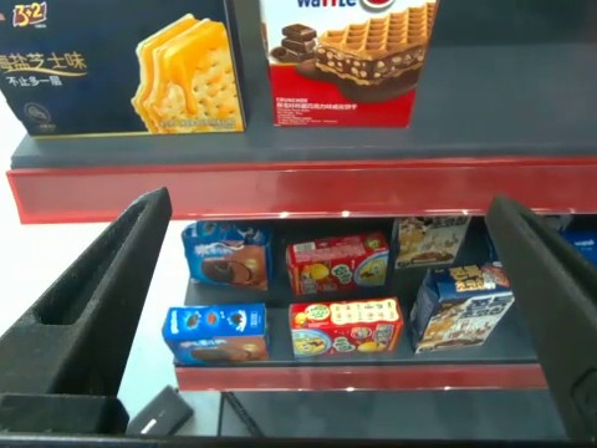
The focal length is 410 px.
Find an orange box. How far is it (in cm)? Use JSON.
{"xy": [336, 327], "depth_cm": 52.2}
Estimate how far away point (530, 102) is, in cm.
30.1
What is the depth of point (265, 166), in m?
0.27
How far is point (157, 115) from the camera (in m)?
0.28
